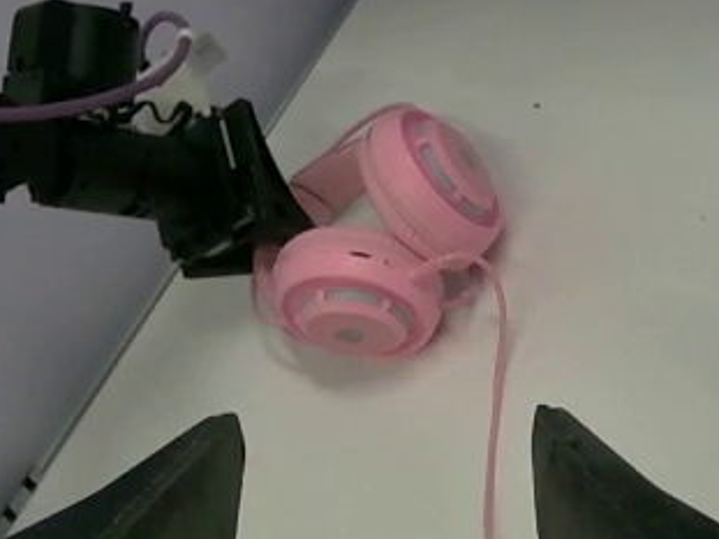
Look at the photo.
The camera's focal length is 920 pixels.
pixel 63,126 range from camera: 0.532 meters
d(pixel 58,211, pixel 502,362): 0.454 meters
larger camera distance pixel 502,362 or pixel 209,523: pixel 502,362
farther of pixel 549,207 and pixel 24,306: pixel 24,306
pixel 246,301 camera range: 0.716 meters
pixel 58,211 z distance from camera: 0.809 meters
